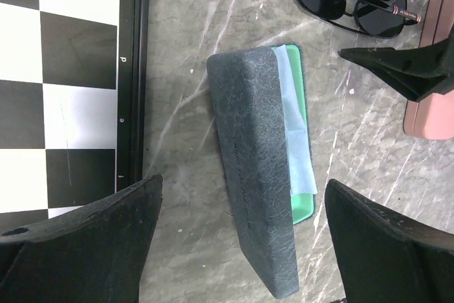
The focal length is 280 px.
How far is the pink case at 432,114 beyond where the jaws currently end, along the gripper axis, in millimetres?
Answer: Still 145 millimetres.
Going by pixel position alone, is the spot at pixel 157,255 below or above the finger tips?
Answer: The spot at pixel 157,255 appears below the finger tips in the shot.
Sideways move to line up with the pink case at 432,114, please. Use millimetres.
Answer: About 203 millimetres to the right, I think.
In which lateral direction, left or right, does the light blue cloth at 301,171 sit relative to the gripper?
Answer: The light blue cloth at 301,171? right.
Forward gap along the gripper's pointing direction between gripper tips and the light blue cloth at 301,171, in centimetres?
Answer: About 6.3 centimetres, forward only.
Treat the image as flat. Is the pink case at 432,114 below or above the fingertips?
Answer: In the image, the pink case at 432,114 is above the fingertips.
